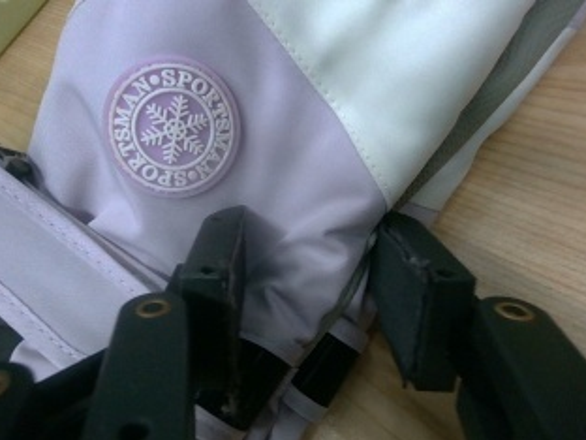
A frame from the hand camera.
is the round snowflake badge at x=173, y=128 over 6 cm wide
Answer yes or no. no
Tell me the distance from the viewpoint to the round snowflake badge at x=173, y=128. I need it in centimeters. The round snowflake badge at x=173, y=128 sits about 9.0 cm away.
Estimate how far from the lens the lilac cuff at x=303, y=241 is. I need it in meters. Approximately 0.090 m.
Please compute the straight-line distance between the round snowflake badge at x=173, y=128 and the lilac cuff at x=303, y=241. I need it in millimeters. About 38 mm, straight-line.
